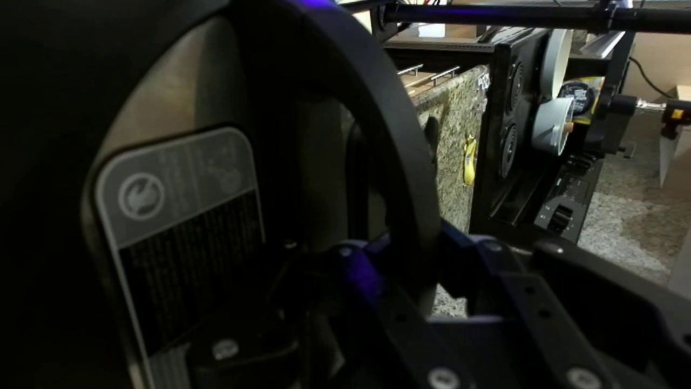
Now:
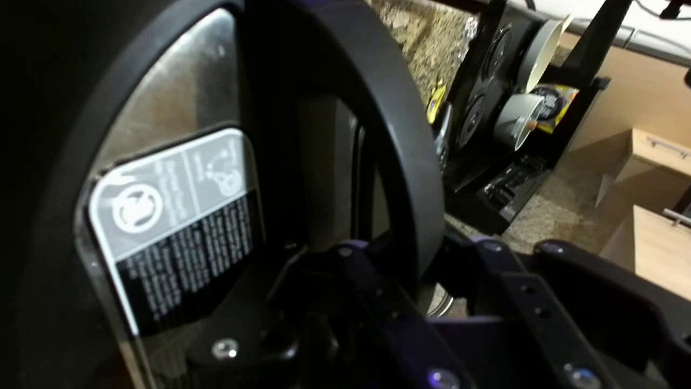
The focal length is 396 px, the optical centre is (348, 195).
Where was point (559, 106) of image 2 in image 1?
[591, 97]
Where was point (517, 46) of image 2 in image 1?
[532, 62]
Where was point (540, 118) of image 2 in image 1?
[575, 114]
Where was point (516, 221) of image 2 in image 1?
[582, 233]
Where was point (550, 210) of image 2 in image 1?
[613, 207]
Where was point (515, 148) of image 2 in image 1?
[558, 154]
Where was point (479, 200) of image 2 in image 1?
[538, 227]
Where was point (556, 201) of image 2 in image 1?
[616, 192]
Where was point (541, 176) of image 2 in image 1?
[594, 169]
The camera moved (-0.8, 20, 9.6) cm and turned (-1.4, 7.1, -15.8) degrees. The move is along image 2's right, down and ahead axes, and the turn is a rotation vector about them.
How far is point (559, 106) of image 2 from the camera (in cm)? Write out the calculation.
In image 1: (591, 97)
Lens distortion: small
Corrected for the turn = (591, 97) rotated by (1.4, -7.1, 15.8) degrees = (546, 153)
Parallax in y = 153 - 106 = 47 px
Pixels from centre = 153 - 195 = -42 px
Depth = (focal length · move down - pixels from centre · move ahead) / parallax = (396 · 20 - (-42) · 9.6) / 47 = (7920 - (-403.2)) / 47 = 8323.2 / 47 = 177.1 cm
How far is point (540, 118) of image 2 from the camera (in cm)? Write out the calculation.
In image 1: (575, 114)
Lens distortion: small
Corrected for the turn = (575, 114) rotated by (1.4, -7.1, 15.8) degrees = (529, 164)
Parallax in y = 164 - 118 = 46 px
Pixels from centre = 164 - 195 = -31 px
Depth = (focal length · move down - pixels from centre · move ahead) / parallax = (396 · 20 - (-31) · 9.6) / 46 = (7920 - (-297.6)) / 46 = 8217.6 / 46 = 178.6 cm
